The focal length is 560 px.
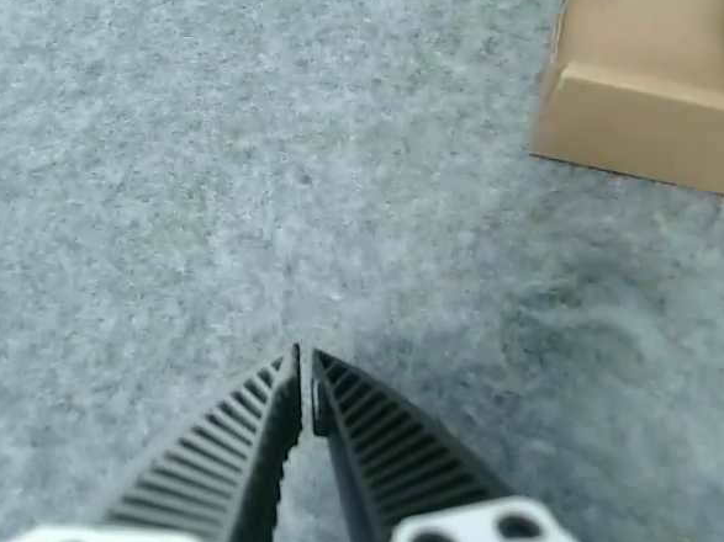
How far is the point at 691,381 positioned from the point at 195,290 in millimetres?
140

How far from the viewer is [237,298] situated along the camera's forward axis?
165 millimetres

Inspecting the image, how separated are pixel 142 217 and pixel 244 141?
0.139 ft

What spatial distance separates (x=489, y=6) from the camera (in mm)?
205

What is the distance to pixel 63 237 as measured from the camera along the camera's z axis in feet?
0.59

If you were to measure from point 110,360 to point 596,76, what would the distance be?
16.1cm

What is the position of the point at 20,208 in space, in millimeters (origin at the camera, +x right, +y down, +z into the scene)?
(-113, -21, 185)

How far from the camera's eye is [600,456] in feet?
0.47

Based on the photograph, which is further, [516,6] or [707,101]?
[516,6]

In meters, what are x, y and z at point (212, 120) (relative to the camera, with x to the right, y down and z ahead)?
(-0.052, -0.053, 0.195)

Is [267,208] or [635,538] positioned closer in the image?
[635,538]

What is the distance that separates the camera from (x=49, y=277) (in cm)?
17.4

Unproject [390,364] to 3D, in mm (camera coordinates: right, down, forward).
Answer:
(8, 26, 155)

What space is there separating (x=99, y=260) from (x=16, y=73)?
98 millimetres

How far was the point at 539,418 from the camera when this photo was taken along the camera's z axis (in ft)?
0.48

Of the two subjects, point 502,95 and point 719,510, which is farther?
point 502,95

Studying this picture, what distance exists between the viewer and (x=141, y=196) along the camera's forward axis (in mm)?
184

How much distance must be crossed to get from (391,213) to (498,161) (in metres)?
0.04

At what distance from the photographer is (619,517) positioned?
0.14 metres

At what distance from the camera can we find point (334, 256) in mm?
169

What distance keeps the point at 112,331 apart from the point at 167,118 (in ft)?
0.26
